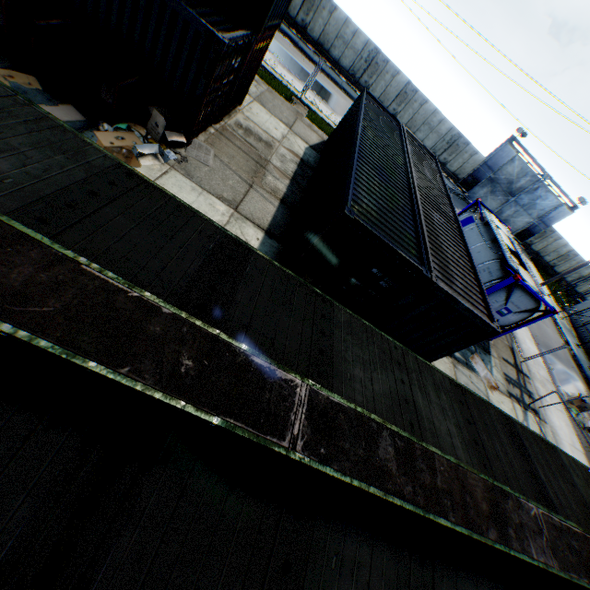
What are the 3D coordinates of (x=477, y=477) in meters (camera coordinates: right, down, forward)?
(1.70, 1.69, 2.74)

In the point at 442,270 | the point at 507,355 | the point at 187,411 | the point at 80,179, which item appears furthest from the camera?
the point at 507,355

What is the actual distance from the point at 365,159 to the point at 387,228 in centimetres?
309

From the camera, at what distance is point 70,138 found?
99.6 inches

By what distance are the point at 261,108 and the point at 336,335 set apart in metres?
14.2

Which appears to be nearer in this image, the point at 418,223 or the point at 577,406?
the point at 418,223

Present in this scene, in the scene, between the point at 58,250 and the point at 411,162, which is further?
the point at 411,162

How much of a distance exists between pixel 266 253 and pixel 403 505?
24.0 feet

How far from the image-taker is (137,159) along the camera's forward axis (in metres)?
7.65

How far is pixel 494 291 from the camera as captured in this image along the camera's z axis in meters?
12.9

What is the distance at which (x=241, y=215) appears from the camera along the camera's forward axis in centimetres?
895

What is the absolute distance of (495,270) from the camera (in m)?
13.2

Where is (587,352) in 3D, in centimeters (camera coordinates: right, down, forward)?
(2600, 512, 2620)

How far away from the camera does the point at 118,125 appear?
26.1 feet

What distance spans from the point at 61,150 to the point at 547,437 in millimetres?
18219

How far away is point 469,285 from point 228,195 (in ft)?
25.0

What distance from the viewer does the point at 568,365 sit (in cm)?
2133

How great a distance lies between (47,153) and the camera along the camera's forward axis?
2.28 m

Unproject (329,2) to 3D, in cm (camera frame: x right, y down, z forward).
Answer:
(284, -2405, 2423)

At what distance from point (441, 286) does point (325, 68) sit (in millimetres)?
26952

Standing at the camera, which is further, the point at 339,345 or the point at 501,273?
the point at 501,273

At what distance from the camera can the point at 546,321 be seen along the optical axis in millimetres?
24391

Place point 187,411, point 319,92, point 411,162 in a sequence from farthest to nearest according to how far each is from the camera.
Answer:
1. point 319,92
2. point 411,162
3. point 187,411
